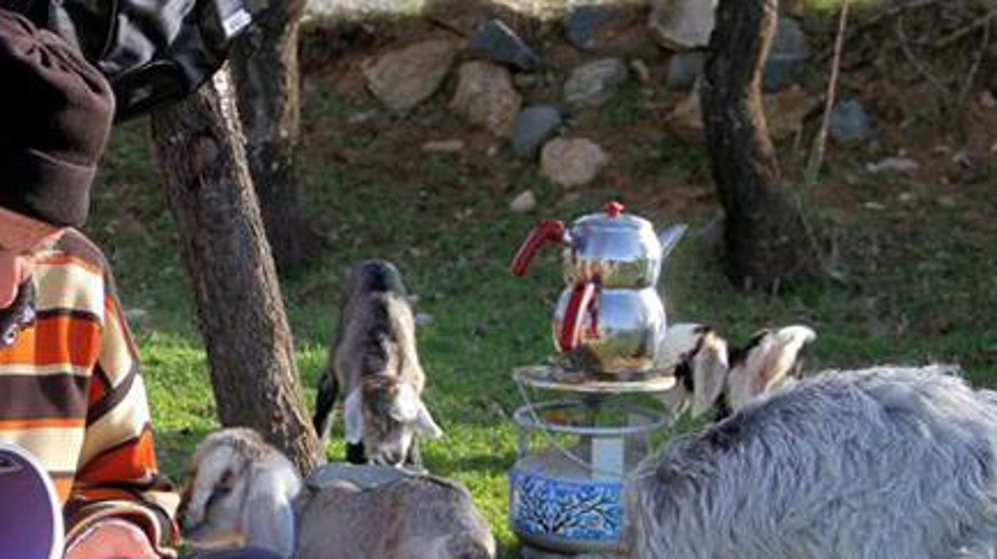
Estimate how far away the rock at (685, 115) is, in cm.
1160.9
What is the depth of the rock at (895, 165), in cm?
1121.5
